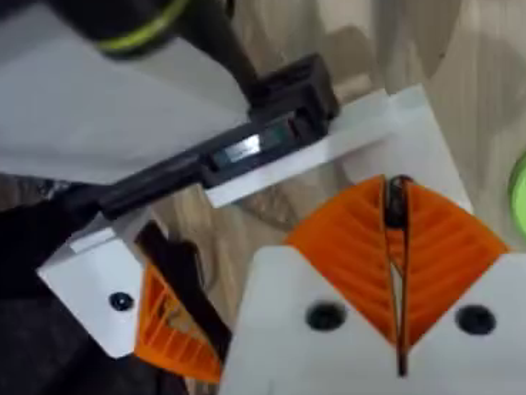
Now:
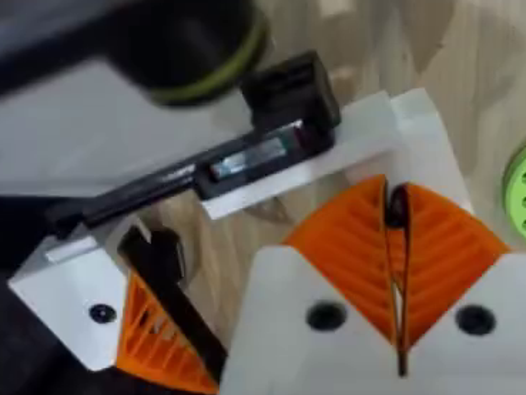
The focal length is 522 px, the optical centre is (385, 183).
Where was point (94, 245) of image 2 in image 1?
[112, 236]
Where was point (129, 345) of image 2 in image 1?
[146, 334]
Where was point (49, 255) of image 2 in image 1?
[73, 246]
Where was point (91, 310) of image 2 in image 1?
[111, 298]
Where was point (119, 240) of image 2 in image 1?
[136, 232]
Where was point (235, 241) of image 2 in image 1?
[251, 251]
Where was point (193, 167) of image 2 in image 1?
[196, 157]
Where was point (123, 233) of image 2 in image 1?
[140, 226]
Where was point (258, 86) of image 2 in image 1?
[261, 85]
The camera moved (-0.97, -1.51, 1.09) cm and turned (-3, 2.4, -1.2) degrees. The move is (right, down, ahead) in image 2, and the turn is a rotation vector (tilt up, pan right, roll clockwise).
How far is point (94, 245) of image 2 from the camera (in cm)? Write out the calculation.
Match in image 1: (112, 236)
Lens distortion: small
With the camera's turn undone = (112, 236) rotated by (3, -2.4, 1.2) degrees = (84, 203)
Disparity in y = 203 - 245 = -42 px
Pixels from centre = 203 - 183 = 20 px
Depth = (focal length * move down - pixels from centre * move ahead) / disparity = (522 * (-1.51) - 20 * 1.09) / (-42) = (-788.22 - 21.8) / (-42) = -810.02 / (-42) = 19.3 cm
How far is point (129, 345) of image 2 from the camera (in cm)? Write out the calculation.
Match in image 1: (146, 334)
Lens distortion: small
With the camera's turn undone = (146, 334) rotated by (3, -2.4, 1.2) degrees = (120, 302)
Disparity in y = 302 - 345 = -43 px
Pixels from centre = 302 - 183 = 119 px
Depth = (focal length * move down - pixels from centre * move ahead) / disparity = (522 * (-1.51) - 119 * 1.09) / (-43) = (-788.22 - 129.71) / (-43) = -917.93 / (-43) = 21.3 cm
